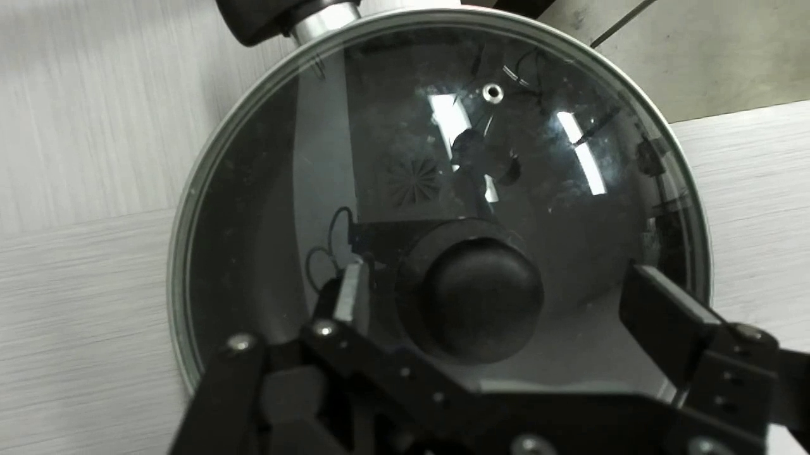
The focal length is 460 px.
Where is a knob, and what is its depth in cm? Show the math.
Pixel: (484, 299)
Edge pixels: (481, 245), (489, 363)
Size in pixels = sqrt((489 - 481)**2 + (363 - 245)**2) = 118 px
Physical size ~ 4.4 cm
Depth = focal length * physical size / size in pixels = 460 * 4.4 / 118 = 17.2 cm
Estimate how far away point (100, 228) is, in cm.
30.8
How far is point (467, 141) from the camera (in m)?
0.200
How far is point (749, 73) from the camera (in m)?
1.308
